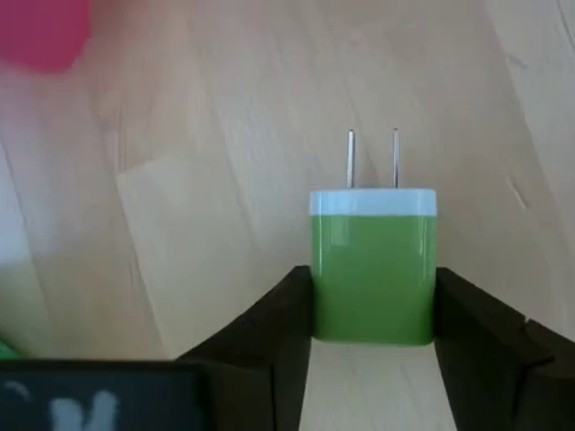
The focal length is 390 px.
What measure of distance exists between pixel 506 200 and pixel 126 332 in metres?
0.138

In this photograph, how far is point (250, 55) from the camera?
0.133 m

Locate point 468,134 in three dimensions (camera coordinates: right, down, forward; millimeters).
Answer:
(54, -24, 110)

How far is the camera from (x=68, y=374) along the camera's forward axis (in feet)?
0.123

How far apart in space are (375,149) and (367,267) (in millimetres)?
46

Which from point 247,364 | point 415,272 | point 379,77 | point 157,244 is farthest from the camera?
point 157,244

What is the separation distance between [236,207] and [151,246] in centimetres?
3.6

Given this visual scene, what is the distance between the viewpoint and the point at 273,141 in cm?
13.0

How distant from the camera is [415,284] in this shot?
0.086 m

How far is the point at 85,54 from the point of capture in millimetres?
155

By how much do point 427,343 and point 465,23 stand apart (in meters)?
0.092

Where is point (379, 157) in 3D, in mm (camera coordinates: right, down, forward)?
(29, -18, 119)

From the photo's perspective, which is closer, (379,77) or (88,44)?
(379,77)

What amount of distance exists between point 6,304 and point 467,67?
19.4 centimetres

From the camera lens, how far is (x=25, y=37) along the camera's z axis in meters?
0.135

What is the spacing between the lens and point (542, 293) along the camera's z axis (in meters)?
0.103

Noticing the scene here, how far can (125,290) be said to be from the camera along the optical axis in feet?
0.488

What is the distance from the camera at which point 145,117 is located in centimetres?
14.6

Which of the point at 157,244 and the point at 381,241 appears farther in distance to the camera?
the point at 157,244

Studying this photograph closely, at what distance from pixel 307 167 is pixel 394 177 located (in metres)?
0.028

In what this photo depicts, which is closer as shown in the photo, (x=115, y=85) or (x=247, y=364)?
(x=247, y=364)

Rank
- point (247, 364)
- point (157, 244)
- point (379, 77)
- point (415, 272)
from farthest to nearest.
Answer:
point (157, 244) → point (379, 77) → point (415, 272) → point (247, 364)

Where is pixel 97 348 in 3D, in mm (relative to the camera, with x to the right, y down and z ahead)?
(-71, 51, 152)
